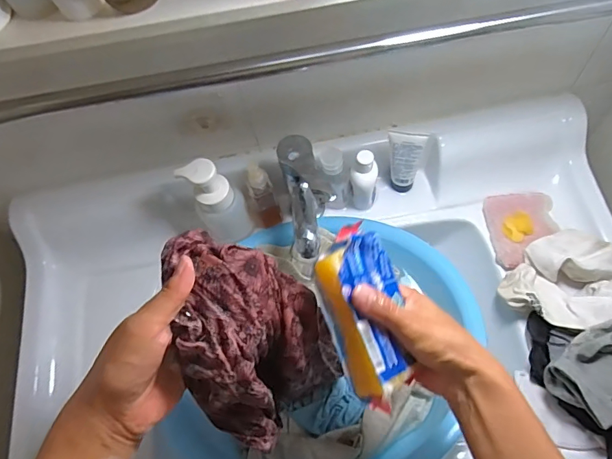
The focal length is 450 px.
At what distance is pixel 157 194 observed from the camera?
656 mm

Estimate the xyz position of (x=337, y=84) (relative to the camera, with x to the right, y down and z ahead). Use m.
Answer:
(0.042, -0.191, 0.590)

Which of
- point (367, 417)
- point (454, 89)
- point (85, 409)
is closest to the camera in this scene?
point (85, 409)

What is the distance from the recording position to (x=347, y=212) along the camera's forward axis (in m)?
0.689

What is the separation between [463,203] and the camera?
2.176 feet

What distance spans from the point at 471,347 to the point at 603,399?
0.240m

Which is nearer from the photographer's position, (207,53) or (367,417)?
(207,53)

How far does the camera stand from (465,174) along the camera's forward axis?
2.142ft

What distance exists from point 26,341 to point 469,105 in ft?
2.287

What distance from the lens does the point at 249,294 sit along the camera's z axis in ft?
1.063

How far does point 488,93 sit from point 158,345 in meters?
0.551

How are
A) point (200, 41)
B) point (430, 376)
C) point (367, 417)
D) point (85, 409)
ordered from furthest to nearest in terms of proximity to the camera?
point (367, 417), point (200, 41), point (430, 376), point (85, 409)

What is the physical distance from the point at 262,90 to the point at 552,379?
0.490 m

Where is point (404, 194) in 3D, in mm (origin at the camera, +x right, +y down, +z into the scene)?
(153, -53, 684)

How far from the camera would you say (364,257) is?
36.7 cm

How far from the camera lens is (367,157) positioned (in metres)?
0.584

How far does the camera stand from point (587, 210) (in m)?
0.614

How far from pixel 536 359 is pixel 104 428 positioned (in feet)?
1.583

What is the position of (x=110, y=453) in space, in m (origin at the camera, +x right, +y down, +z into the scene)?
(-0.126, 0.145, 0.298)

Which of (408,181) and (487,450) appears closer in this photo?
(487,450)

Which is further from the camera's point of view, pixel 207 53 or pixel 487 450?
pixel 207 53

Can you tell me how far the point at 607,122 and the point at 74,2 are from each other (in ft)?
2.415

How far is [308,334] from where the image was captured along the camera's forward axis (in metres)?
0.393
